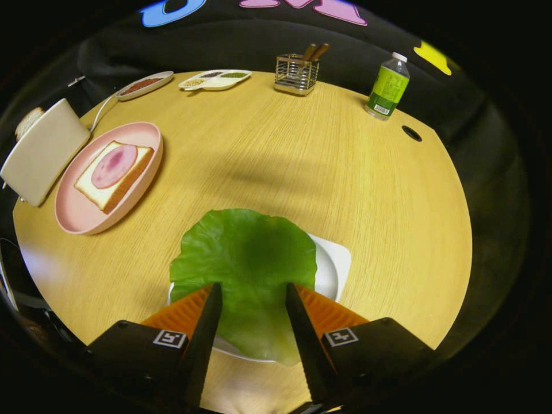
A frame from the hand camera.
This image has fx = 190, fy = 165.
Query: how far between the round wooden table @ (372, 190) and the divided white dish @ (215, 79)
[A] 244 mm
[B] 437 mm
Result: [B] 437 mm
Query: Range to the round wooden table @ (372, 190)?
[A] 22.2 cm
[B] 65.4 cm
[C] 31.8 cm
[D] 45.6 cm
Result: [A] 22.2 cm
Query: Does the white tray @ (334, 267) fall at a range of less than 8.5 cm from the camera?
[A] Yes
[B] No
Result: [B] No
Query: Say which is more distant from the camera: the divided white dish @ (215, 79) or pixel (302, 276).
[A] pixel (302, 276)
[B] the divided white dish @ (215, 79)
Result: [B] the divided white dish @ (215, 79)
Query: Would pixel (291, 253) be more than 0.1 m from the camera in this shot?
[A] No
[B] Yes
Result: [B] Yes
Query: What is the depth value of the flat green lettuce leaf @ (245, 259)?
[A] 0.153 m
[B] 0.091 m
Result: [A] 0.153 m
